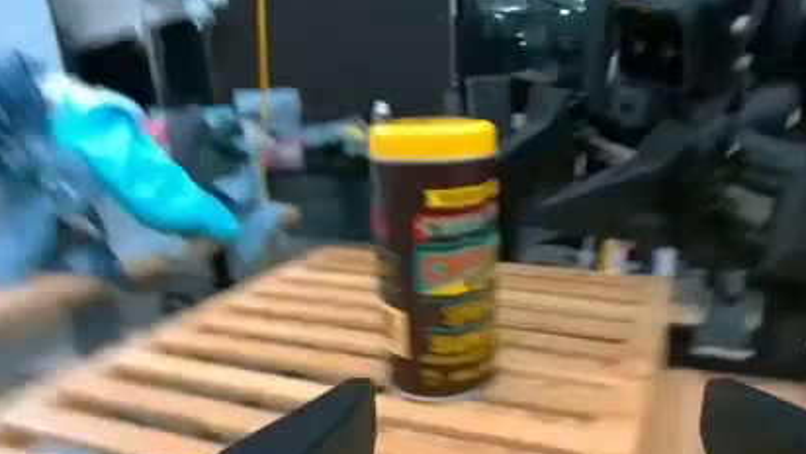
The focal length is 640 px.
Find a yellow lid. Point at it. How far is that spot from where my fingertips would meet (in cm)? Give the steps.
Where the fingertips would meet: at (528, 402), depth ≈ 11.0 cm
Yellow lid: at (431, 137), depth ≈ 21.9 cm
Ahead = object depth - fingertip depth = 21.9 - 11.0 = 10.9 cm
Right of the fingertips ≈ -2.3 cm
Down from the fingertips ≈ -7.2 cm
Total distance = √(ahead² + right² + down²) = √(10.9² + (-2.3)² + (-7.2)²) = 13.3 cm
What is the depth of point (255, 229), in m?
1.511
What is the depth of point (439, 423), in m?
0.239
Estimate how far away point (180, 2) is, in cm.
391.8
